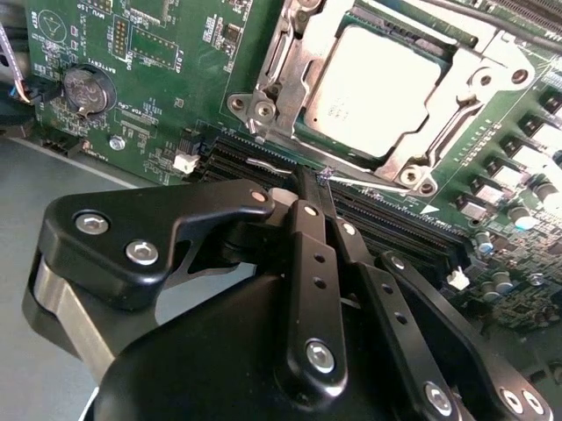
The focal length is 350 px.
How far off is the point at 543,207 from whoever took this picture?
Approximately 156 mm.
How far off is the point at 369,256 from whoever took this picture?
Approximately 116 mm.
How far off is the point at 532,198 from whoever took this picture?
Approximately 155 mm.
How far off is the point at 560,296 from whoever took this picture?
Approximately 183 mm.
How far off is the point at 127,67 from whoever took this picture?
Approximately 151 mm.
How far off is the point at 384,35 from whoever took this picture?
Approximately 120 mm.
